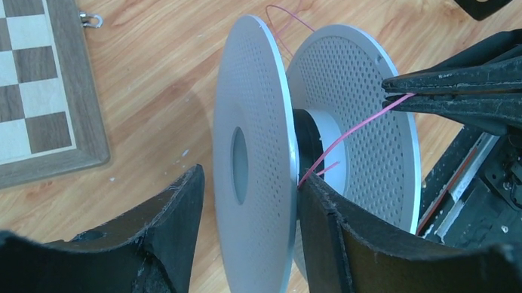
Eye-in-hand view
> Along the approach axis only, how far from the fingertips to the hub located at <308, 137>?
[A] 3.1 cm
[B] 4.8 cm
B
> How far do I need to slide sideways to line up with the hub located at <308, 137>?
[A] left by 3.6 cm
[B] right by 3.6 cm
B
